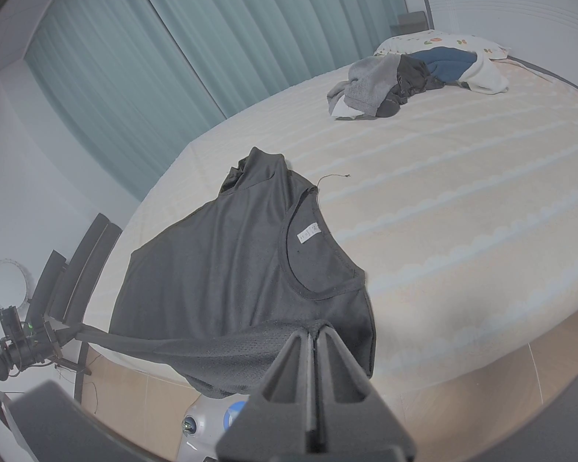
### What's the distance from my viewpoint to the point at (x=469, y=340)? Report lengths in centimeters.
10.9 centimeters.

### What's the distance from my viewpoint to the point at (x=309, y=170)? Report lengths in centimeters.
35.0 centimeters.

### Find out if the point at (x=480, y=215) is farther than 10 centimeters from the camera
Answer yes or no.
Yes.

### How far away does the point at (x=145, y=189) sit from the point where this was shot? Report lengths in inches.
81.7 inches.

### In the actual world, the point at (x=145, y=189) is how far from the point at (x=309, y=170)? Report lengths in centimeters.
255.9 centimeters.

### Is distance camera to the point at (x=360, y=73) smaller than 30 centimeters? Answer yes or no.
No.

